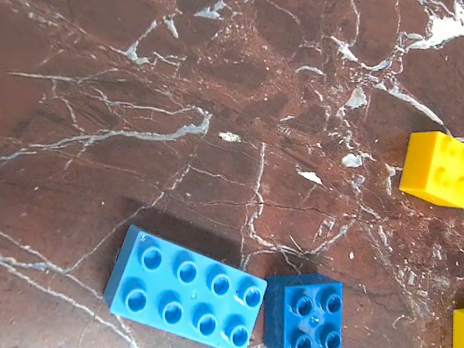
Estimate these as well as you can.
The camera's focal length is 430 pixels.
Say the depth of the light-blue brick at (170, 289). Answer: 17.6 cm.
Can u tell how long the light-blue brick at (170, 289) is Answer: 6.6 cm.
